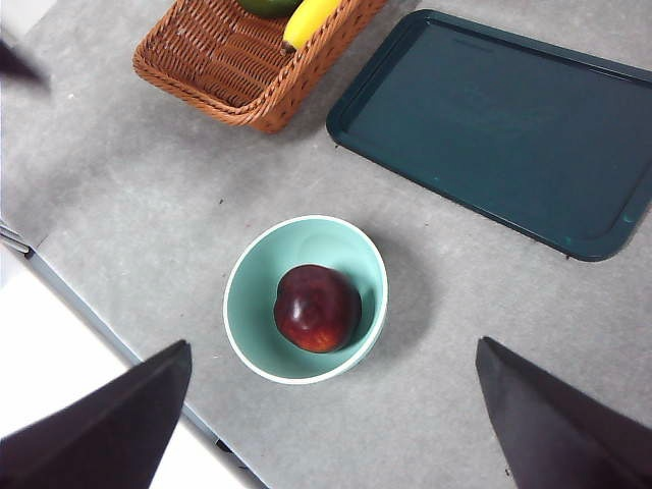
the plum span across (millimeters): 61
camera proximity the bowl vs the plum: plum
the plum at pixel (316, 307) to the bowl at pixel (245, 275) dist (millimeters): 78
